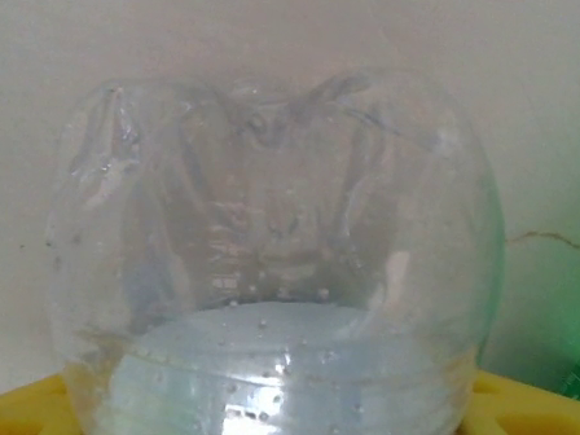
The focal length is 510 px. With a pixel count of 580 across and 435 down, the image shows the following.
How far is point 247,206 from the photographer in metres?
0.105

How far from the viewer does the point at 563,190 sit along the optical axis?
11.5 centimetres

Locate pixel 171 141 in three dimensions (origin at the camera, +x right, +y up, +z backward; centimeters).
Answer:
(-2.4, 1.5, -10.0)

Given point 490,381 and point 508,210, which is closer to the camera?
point 490,381

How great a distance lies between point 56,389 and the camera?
7.9 cm

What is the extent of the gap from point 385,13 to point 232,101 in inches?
1.40

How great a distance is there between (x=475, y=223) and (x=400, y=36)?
44mm

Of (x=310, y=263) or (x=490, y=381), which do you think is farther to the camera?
(x=310, y=263)

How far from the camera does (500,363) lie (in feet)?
0.396

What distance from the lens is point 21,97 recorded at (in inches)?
3.69

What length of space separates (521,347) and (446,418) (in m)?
0.062

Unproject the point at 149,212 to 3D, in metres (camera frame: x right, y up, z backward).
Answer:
(-0.028, 0.001, -0.101)

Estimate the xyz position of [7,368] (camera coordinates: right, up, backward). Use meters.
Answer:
(-0.058, -0.031, -0.103)

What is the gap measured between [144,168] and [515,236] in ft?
0.269

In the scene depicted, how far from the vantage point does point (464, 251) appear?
115 millimetres

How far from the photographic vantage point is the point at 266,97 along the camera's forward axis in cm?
10.1

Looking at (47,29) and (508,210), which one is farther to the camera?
(508,210)

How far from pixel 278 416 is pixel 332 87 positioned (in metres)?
0.067

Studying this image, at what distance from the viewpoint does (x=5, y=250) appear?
99 millimetres

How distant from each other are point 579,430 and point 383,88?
6.8 centimetres

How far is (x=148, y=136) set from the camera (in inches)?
3.92
